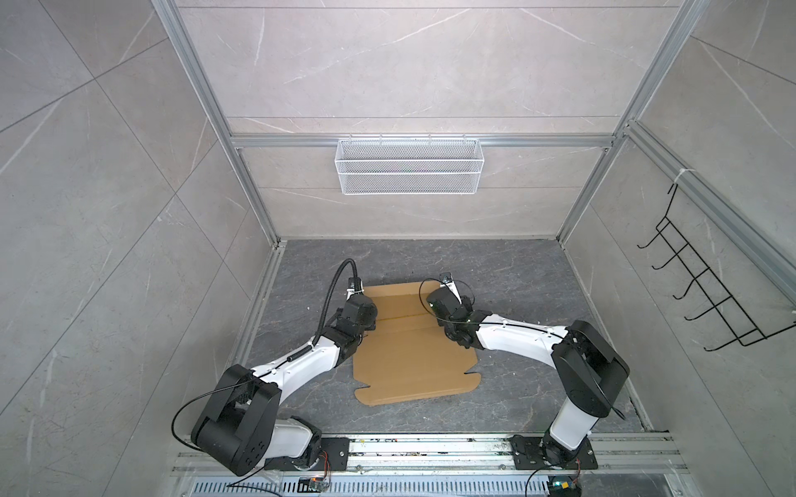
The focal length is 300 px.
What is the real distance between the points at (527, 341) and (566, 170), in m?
0.758
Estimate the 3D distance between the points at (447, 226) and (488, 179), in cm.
25.4
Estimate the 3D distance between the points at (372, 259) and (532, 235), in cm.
68.6
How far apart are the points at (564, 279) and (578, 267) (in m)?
0.131
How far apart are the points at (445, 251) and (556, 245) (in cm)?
47.9
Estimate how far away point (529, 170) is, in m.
1.044
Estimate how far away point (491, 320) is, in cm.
64.1
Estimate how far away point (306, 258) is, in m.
1.172
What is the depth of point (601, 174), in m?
1.020
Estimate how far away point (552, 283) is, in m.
1.104
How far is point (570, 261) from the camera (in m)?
1.228
